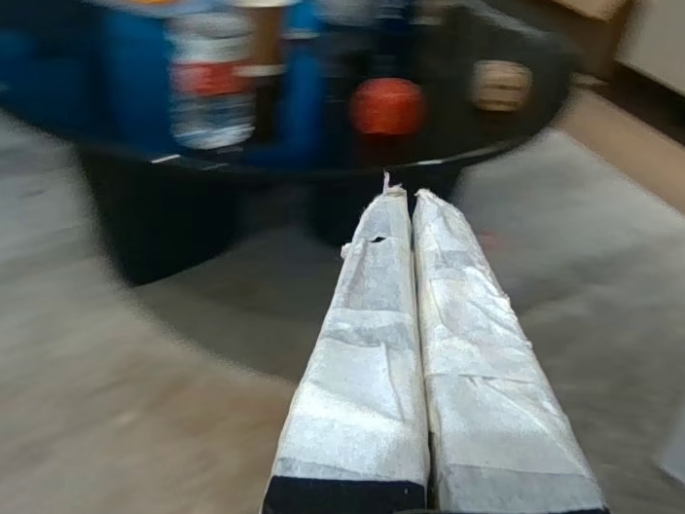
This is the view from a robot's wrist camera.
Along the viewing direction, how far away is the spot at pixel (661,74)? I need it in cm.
198.8
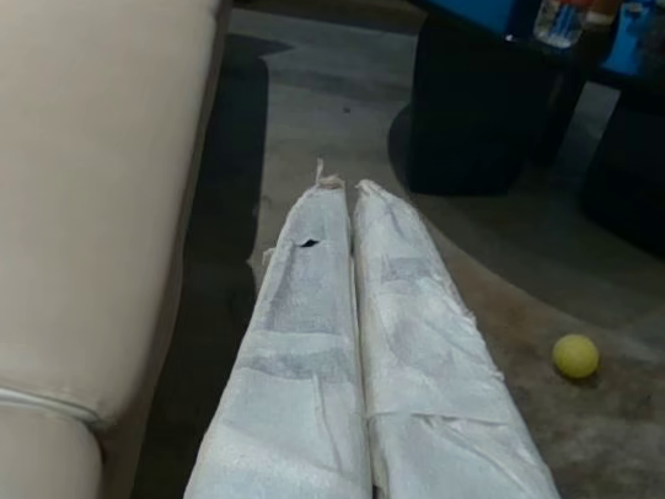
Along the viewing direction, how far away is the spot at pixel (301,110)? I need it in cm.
184.2
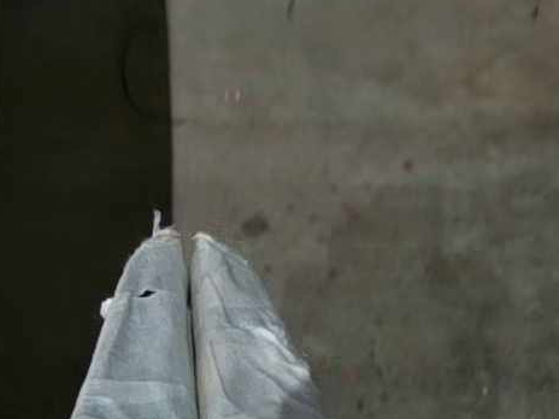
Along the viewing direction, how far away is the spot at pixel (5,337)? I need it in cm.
61.1
